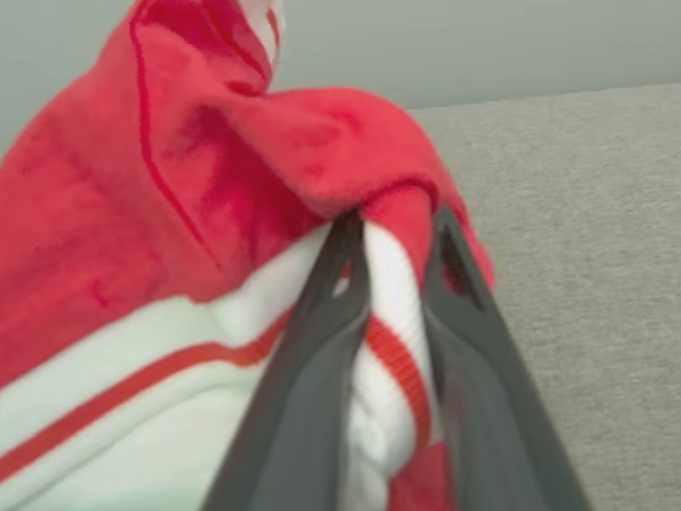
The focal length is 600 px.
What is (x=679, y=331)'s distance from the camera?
9.57 inches

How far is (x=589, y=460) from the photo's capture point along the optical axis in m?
0.221

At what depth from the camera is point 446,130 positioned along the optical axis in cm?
34.0

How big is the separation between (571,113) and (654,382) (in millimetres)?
175

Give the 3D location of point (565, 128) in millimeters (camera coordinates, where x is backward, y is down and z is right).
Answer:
(-333, -73, 130)

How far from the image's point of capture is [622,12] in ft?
1.885

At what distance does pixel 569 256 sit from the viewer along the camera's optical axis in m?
0.271

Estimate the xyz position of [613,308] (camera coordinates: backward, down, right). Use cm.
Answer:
(-25.3, 2.3, 11.7)

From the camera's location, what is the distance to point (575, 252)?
0.891ft

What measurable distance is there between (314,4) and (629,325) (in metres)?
0.453

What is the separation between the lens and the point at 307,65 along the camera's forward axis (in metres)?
0.630

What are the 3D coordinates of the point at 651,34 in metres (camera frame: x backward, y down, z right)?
(-0.596, -0.234, 0.330)

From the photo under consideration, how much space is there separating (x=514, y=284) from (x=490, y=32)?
418 mm

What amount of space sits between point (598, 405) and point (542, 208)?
0.100 m

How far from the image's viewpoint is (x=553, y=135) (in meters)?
0.328

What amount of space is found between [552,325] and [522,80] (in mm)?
468

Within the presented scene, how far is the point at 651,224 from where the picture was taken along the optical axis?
0.276 metres
